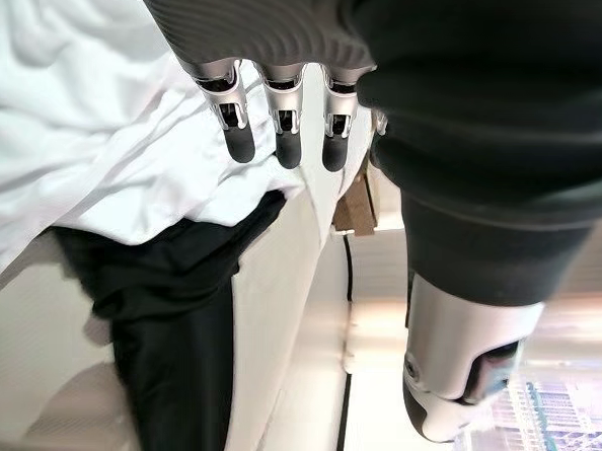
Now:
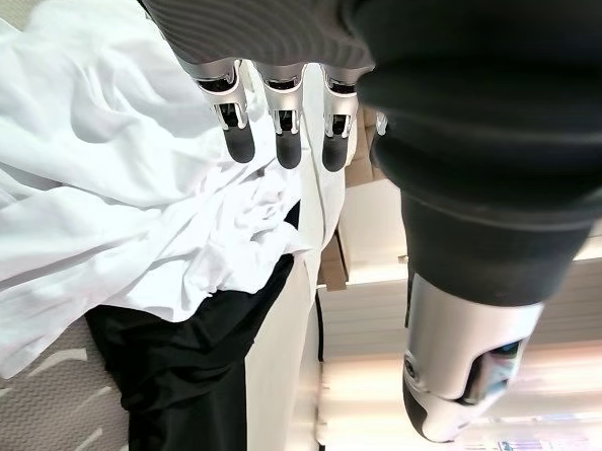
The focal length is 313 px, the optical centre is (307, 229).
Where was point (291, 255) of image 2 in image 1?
[279, 192]
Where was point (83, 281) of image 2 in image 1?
[34, 201]
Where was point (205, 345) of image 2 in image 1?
[176, 268]
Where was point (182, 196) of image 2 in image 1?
[128, 120]
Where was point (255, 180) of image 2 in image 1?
hidden
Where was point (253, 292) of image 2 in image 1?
[232, 225]
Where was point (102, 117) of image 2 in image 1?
[38, 40]
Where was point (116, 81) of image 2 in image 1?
[48, 2]
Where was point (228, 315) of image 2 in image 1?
[202, 243]
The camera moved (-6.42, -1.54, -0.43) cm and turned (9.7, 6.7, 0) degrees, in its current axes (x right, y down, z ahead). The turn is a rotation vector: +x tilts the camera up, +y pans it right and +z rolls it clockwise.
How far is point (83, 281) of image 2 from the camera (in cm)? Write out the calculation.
In image 1: (34, 201)
Lens distortion: small
Corrected for the turn = (34, 201) rotated by (-9.7, -6.7, 0) degrees = (-38, 254)
Disparity in x = -38 - 83 = -121 px
Pixels from centre = -38 - 307 = -345 px
Depth = (focal length * move right - pixels from centre * move ahead) / disparity = (313 * (-6.42) - (-345) * (-0.43)) / (-121) = (-2009.46 - 148.35) / (-121) = -2157.81 / (-121) = 17.8 cm
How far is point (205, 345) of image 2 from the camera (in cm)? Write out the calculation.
In image 1: (176, 268)
Lens distortion: small
Corrected for the turn = (176, 268) rotated by (-9.7, -6.7, 0) degrees = (124, 328)
Disparity in x = 124 - 205 = -81 px
Pixels from centre = 124 - 307 = -183 px
Depth = (focal length * move right - pixels from centre * move ahead) / disparity = (313 * (-6.42) - (-183) * (-0.43)) / (-81) = (-2009.46 - 78.69) / (-81) = -2088.15 / (-81) = 25.8 cm
